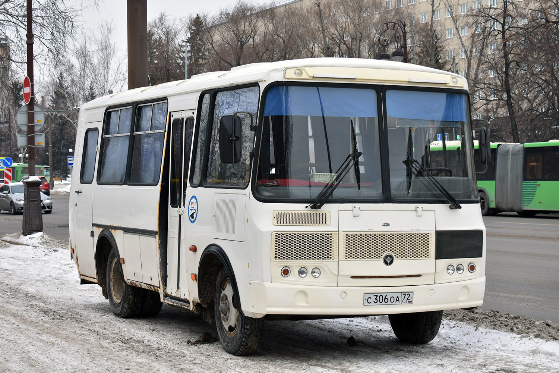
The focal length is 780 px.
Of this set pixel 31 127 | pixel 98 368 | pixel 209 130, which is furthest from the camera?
pixel 31 127

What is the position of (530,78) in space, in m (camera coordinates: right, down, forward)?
(11.63, -4.99, 36.22)

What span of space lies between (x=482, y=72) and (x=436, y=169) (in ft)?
132

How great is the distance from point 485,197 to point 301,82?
2538 cm

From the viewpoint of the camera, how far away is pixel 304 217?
6.64 m

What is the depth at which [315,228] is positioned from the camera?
6.65m

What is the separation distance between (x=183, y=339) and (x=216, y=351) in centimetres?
83

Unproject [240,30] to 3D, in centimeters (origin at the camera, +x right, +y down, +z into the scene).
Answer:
(-281, -1110, 5588)

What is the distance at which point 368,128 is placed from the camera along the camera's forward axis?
23.1ft

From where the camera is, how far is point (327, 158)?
270 inches

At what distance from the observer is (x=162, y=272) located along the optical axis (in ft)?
28.0

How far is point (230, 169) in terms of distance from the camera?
7305 mm

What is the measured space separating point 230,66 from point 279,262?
49177 mm

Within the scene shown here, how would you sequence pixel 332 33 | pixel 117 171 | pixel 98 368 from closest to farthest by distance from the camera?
1. pixel 98 368
2. pixel 117 171
3. pixel 332 33

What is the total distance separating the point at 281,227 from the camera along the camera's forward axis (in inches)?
260

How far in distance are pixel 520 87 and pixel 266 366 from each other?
34238mm

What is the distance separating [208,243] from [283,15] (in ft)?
164

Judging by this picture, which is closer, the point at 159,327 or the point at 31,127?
the point at 159,327

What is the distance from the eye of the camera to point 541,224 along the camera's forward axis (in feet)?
82.8

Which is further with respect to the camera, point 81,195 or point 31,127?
point 31,127

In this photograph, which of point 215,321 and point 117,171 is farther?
point 117,171

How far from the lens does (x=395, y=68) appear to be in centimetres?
721

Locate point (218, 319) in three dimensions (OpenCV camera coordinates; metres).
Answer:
(-0.58, 1.26, 7.45)
